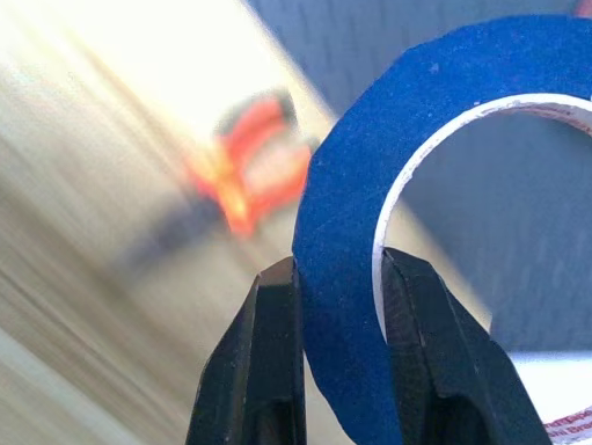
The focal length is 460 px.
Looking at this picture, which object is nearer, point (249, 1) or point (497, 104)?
point (497, 104)

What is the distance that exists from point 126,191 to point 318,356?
0.584 ft

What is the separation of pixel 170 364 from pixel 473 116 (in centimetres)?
19.9

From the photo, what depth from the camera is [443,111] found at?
0.331 ft

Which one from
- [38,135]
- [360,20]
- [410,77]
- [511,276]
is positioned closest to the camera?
[410,77]

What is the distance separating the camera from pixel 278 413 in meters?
0.064

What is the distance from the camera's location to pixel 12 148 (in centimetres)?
21.2

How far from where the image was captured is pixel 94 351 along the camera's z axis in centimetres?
21.8

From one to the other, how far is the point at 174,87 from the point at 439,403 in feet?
0.805

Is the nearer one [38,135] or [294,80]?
[38,135]

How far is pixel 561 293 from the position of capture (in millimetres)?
331

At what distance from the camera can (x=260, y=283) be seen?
0.087m

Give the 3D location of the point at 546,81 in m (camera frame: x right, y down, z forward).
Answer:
(0.056, -0.032, 0.101)

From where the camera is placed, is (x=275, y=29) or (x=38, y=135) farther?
(x=275, y=29)

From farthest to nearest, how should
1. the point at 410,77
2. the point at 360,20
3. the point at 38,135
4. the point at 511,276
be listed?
the point at 511,276, the point at 360,20, the point at 38,135, the point at 410,77

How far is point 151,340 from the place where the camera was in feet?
0.769

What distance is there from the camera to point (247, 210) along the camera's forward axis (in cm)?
27.6

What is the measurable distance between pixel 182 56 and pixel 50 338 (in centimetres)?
17.2

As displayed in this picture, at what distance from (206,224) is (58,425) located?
121 mm

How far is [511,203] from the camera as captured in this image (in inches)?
12.01

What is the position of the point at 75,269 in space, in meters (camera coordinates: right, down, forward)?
(-0.106, 0.023, 0.219)

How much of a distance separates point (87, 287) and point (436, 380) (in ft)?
0.652

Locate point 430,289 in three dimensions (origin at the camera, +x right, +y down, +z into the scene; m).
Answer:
(0.024, 0.012, 0.082)
